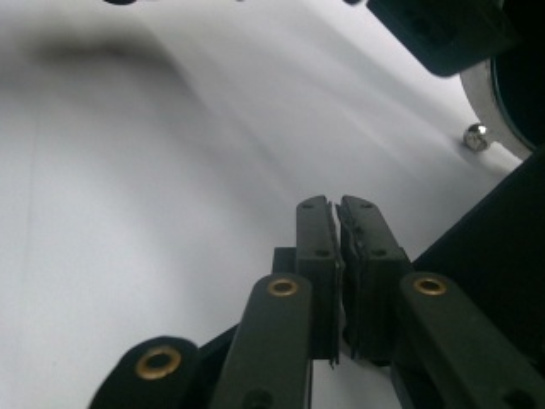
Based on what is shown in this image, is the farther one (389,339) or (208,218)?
(208,218)

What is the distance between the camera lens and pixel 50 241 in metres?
0.12

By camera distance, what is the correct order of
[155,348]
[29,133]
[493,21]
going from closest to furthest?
[155,348]
[493,21]
[29,133]

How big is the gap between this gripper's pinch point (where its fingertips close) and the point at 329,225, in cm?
2.2

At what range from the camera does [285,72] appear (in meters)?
0.17

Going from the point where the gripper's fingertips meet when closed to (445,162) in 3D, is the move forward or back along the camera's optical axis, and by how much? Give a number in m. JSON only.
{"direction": "forward", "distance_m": 0.038}

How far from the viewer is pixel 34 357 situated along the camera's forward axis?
10.2cm

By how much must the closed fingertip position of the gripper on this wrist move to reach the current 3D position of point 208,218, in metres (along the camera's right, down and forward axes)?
(-0.040, -0.002, 0.017)

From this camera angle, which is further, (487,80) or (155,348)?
(487,80)

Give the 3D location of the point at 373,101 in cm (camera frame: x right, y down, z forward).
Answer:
(4.7, -4.8, 16.8)

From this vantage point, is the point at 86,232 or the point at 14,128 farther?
the point at 14,128

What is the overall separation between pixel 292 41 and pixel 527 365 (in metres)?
0.18

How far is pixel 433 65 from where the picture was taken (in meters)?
0.10

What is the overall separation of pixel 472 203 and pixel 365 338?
9.0 cm

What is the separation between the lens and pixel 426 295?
6.3 centimetres

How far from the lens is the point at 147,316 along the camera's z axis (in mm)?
110

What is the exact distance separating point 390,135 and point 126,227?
0.360 ft

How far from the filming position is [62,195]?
0.13 m

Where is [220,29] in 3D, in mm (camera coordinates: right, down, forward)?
(-26, -88, 189)

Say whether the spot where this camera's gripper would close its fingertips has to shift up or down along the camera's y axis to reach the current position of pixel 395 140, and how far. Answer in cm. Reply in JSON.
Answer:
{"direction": "up", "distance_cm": 3.4}

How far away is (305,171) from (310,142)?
0.051 feet

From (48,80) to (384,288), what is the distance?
158 mm

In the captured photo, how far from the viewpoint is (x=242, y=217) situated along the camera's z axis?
12.9 cm

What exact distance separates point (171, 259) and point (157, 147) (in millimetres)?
48

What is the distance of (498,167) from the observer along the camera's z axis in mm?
151

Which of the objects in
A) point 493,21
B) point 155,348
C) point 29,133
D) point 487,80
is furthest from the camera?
point 29,133

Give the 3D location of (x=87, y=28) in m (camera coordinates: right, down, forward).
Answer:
(-0.086, -0.083, 0.180)
